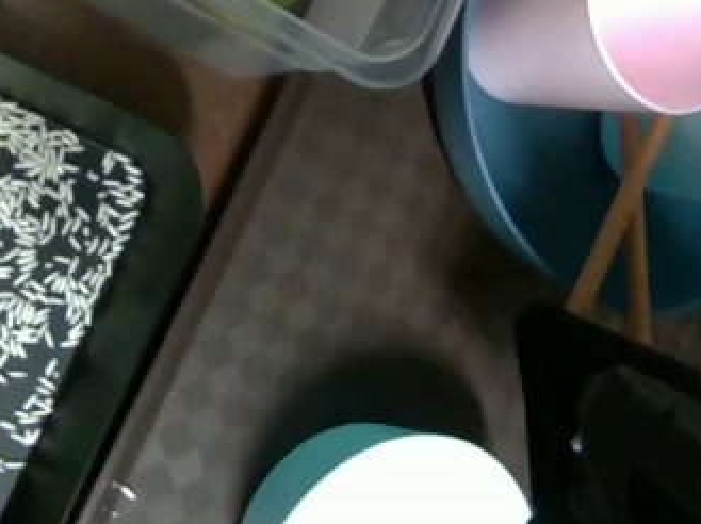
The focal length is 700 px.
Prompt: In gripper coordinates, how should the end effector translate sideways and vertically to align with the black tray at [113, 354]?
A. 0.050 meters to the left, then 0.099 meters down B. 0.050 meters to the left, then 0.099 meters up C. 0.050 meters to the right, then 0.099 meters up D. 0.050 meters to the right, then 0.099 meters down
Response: A.

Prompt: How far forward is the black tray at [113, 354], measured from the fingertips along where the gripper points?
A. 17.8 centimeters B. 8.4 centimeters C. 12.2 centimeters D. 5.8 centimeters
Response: C.

